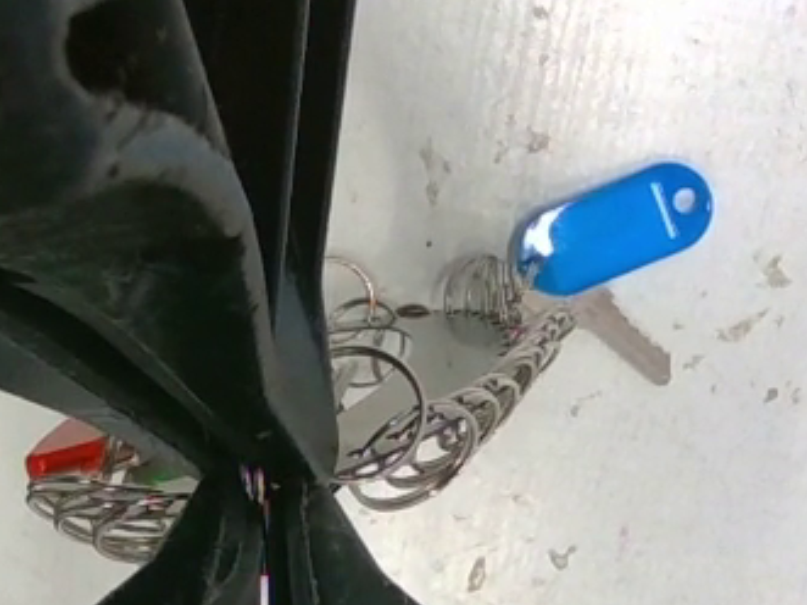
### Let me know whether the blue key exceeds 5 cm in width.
nope

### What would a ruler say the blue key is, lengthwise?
The span of the blue key along its longest direction is 5 cm.

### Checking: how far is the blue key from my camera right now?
The distance between the lens and the blue key is 26 cm.

